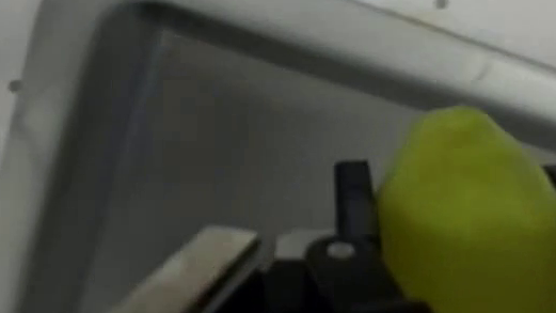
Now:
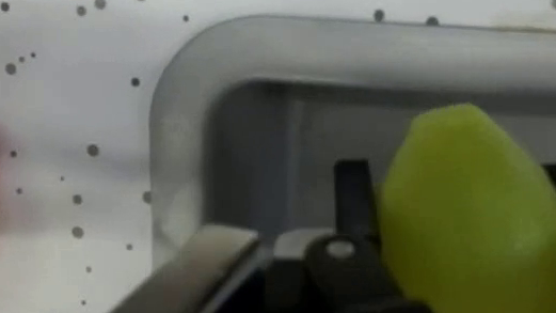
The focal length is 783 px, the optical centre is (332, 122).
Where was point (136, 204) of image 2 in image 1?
[0, 90]
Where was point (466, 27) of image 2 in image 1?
[361, 3]
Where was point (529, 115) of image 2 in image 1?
[378, 93]
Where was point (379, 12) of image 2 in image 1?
out of view
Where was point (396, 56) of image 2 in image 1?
[293, 11]
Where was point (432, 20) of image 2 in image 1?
out of view
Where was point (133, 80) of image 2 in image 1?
out of view
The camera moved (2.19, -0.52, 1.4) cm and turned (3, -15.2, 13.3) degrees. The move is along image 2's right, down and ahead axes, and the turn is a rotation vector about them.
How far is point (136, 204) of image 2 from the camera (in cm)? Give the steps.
Match in image 1: (0, 90)
Lens distortion: small
Without the rotation = (0, 90) rotated by (-3, 15.2, -13.3) degrees = (229, 181)
Shift in x = 229 − 136 = 93 px
Pixels from centre = 229 − 332 = -103 px
Depth = (focal length × move right − pixels from centre × move ahead) / shift = (783 × 2.19 − (-103) × 1.4) / 93 = (1714.77 − (-144.2)) / 93 = 1858.97 / 93 = 20.0 cm
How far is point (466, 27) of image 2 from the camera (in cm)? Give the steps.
Match in image 1: (361, 3)
Lens distortion: small
Without the rotation = (361, 3) rotated by (-3, 15.2, -13.3) degrees = (548, 12)
Shift in x = 548 − 466 = 82 px
Pixels from centre = 548 − 332 = 216 px
Depth = (focal length × move right − pixels from centre × move ahead) / shift = (783 × 2.19 − 216 × 1.4) / 82 = (1714.77 − 302.4) / 82 = 1412.37 / 82 = 17.2 cm
